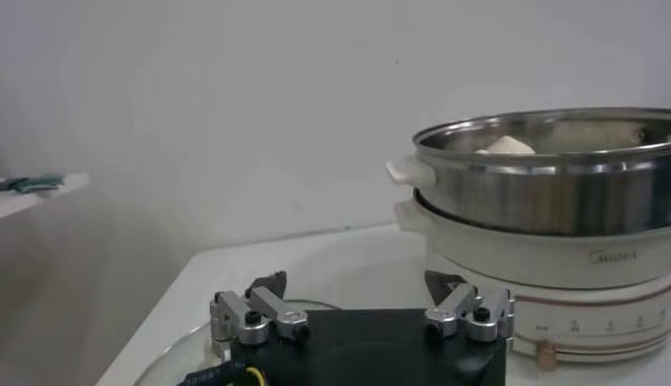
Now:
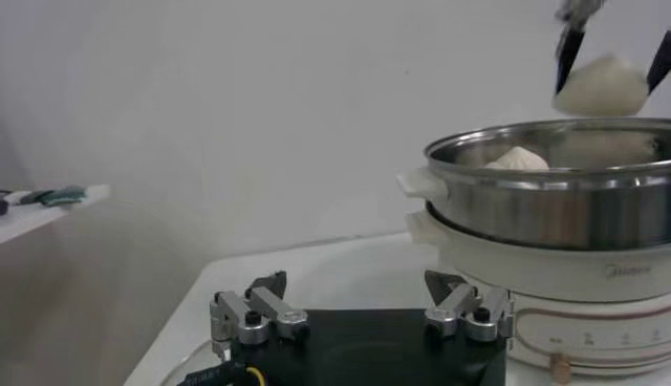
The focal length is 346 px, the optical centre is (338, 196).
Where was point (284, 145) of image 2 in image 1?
[272, 134]
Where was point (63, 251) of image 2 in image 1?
[42, 241]
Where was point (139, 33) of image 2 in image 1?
[121, 15]
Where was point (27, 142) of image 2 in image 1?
[2, 127]
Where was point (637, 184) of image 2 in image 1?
[624, 168]
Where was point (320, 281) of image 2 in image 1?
[307, 272]
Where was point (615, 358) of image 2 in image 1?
[600, 344]
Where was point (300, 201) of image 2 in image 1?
[288, 192]
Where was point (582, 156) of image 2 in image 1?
[570, 147]
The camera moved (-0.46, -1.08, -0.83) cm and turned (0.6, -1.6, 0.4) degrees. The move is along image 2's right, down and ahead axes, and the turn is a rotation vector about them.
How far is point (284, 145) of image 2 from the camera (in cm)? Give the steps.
In image 1: (272, 134)
Lens distortion: small
Without the rotation = (272, 134) rotated by (-0.6, 1.6, -0.4) degrees = (282, 138)
Shift in y = 138 − 145 = -7 px, too small to triangulate
Depth ≈ 69.0 cm
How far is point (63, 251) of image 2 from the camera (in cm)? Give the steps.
In image 1: (42, 241)
Lens distortion: small
Without the rotation = (42, 241) rotated by (-0.6, 1.6, -0.4) degrees = (58, 246)
Shift in x = 58 − 63 = -5 px, too small to triangulate
Depth ≈ 73.5 cm
